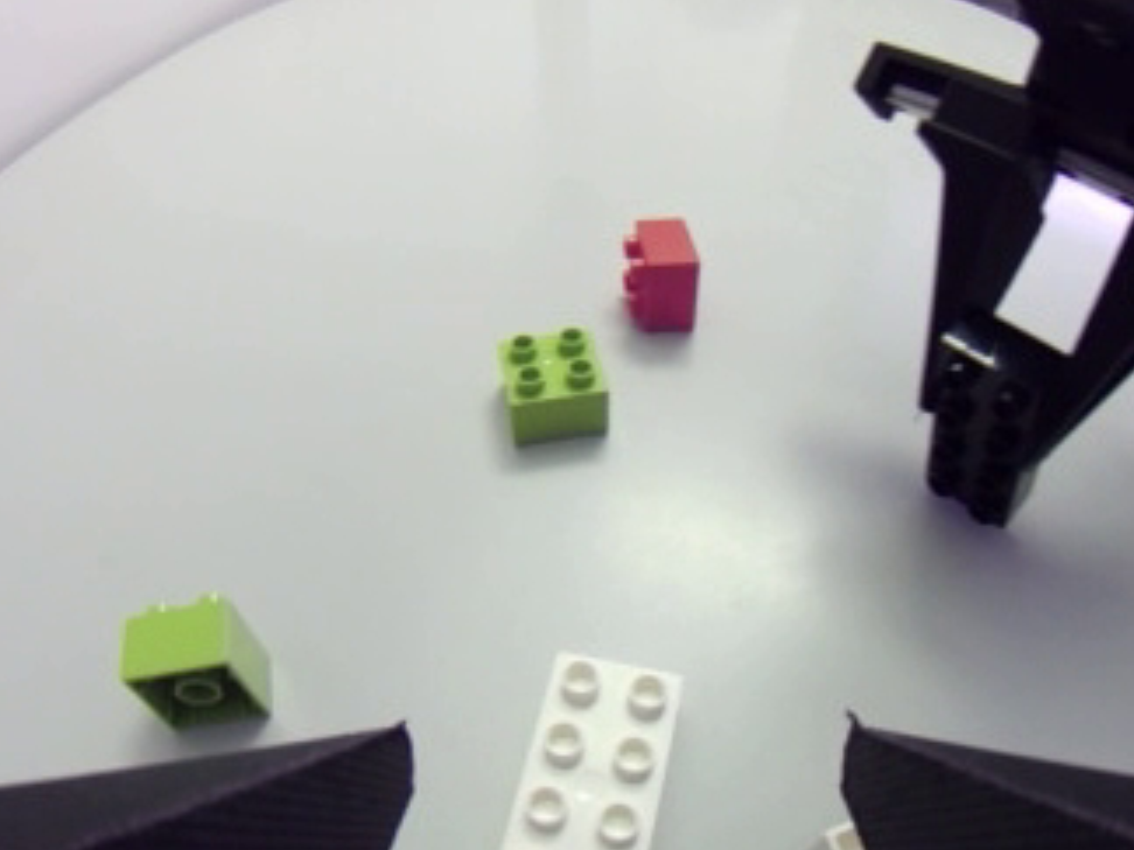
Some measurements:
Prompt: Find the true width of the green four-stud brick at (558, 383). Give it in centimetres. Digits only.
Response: 3.1

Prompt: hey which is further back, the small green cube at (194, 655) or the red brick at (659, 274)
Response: red brick

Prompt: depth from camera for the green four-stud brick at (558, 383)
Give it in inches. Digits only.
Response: 9.6

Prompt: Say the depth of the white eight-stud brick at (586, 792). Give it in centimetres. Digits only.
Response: 17.0

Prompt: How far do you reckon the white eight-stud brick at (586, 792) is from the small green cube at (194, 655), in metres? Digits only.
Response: 0.100

